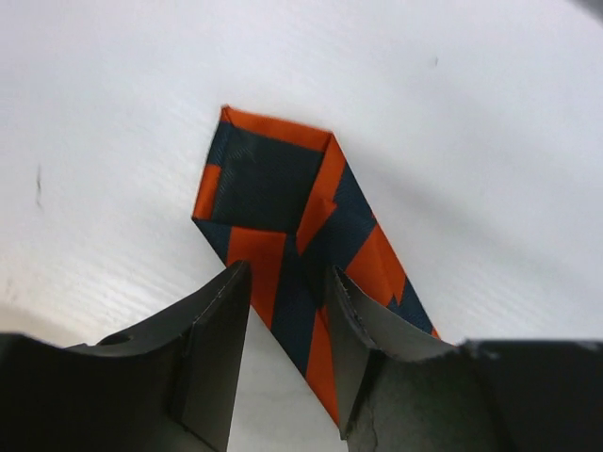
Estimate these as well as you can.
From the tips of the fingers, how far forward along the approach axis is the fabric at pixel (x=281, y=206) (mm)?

The fabric at pixel (x=281, y=206): 26 millimeters.

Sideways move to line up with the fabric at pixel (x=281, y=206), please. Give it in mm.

About 3 millimeters left, I think.

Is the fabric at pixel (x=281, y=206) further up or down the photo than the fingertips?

In the photo, the fabric at pixel (x=281, y=206) appears further up.

